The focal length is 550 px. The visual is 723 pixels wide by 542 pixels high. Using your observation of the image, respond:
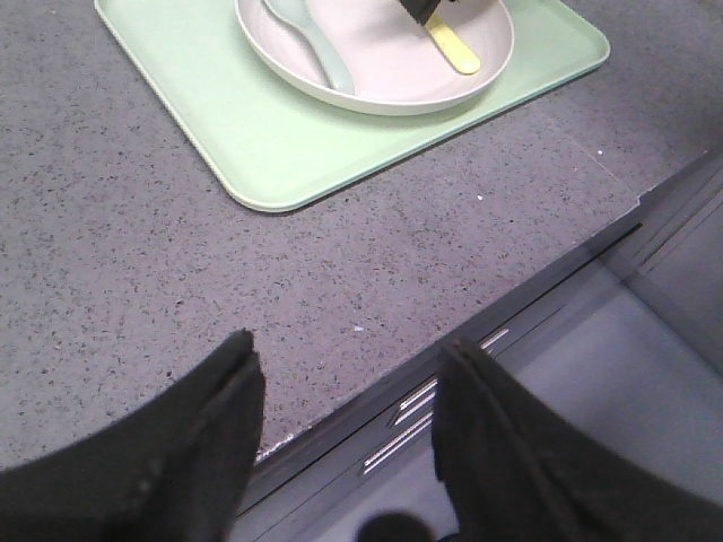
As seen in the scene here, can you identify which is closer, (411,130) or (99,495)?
(99,495)

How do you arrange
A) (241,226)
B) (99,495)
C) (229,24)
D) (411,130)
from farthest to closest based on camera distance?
(229,24) > (411,130) > (241,226) > (99,495)

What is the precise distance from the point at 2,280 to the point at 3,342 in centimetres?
3.8

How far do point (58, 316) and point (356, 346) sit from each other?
0.160 m

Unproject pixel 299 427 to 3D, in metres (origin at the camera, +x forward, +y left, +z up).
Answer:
(0.283, 0.032, -0.092)

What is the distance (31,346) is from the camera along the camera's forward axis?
28.7cm

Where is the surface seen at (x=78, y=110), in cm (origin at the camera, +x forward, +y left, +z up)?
(38.0, 19.3, 9.3)

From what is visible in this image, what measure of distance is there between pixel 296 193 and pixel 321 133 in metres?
0.058

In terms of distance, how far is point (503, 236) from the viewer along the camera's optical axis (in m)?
0.371

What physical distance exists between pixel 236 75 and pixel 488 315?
0.830 feet

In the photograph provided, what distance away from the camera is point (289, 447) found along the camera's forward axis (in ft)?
0.943

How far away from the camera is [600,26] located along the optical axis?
0.526m

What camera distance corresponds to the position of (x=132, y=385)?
0.283 metres

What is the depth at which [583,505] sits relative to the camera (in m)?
0.066

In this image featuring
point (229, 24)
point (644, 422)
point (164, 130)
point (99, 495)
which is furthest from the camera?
point (644, 422)

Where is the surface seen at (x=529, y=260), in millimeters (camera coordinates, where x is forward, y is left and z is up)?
(362, -109, -9)

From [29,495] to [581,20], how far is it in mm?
560

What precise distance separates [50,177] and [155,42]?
0.465 ft

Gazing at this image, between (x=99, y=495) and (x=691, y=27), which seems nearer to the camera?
(x=99, y=495)

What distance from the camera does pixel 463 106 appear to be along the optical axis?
1.414 ft

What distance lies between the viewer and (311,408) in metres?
0.289

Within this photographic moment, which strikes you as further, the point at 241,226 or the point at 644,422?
the point at 644,422

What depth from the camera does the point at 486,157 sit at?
1.344 feet
